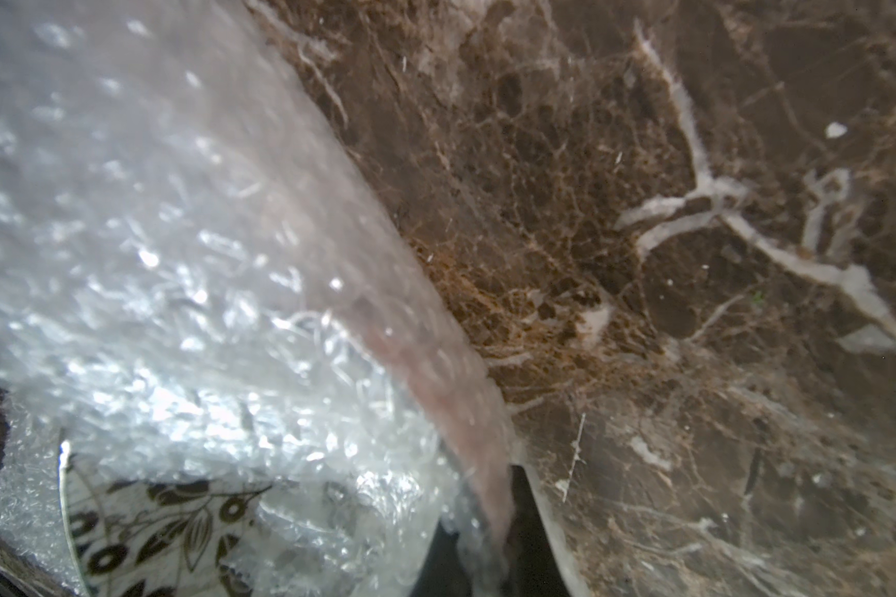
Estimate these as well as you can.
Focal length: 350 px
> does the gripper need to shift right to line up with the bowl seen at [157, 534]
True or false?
false
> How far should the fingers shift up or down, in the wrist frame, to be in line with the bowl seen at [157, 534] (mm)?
28 millimetres down
